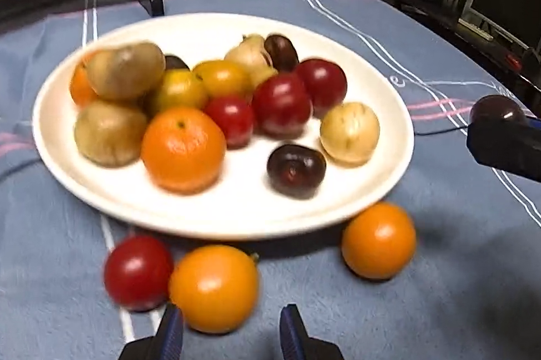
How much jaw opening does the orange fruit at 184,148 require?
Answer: around 4.2 cm
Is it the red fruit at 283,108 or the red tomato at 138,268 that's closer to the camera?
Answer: the red tomato
